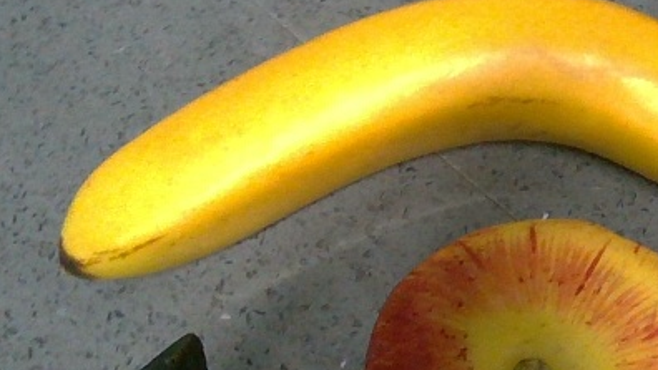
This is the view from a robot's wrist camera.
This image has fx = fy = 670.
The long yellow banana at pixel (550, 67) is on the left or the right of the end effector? right
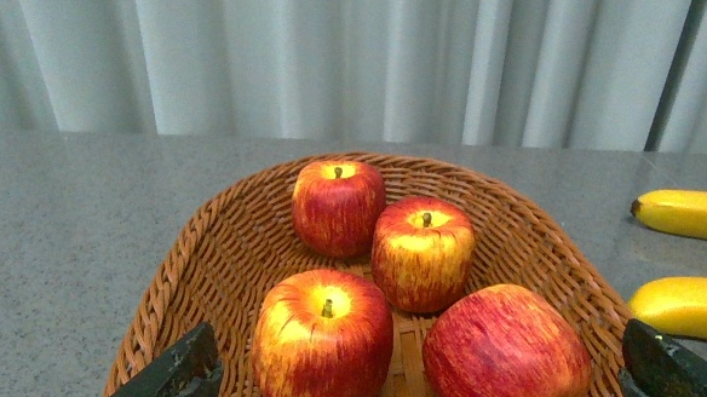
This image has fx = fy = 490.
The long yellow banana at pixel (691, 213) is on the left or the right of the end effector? right
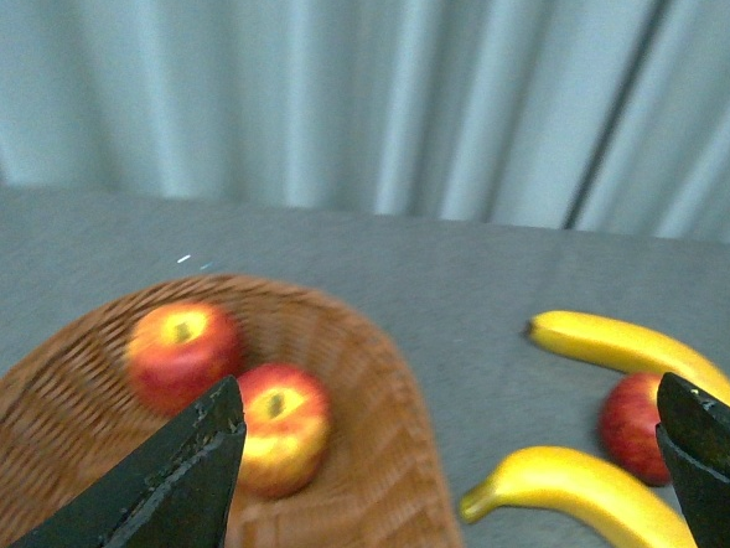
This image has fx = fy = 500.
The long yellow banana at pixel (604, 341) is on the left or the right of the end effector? right
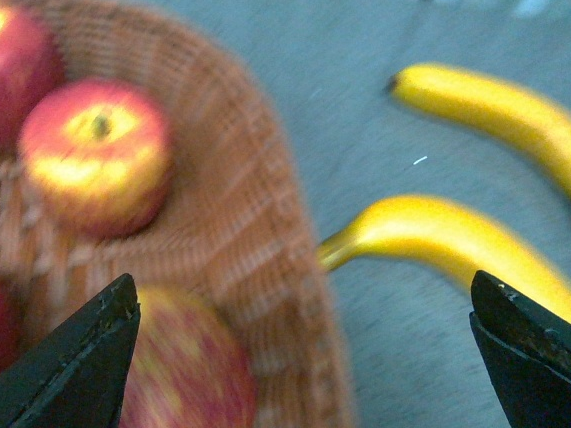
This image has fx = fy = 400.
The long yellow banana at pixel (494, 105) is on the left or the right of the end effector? right
